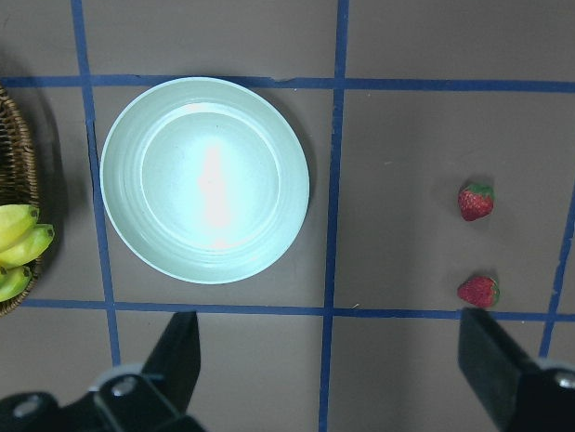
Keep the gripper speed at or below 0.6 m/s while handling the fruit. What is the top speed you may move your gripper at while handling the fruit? The top gripper speed is 0.6 m/s.
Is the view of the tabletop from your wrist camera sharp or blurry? Sharp
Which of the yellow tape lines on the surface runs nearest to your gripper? The tape lines are blue, not yellow
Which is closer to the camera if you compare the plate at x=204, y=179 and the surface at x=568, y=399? surface at x=568, y=399
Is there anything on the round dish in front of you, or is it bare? It's empty
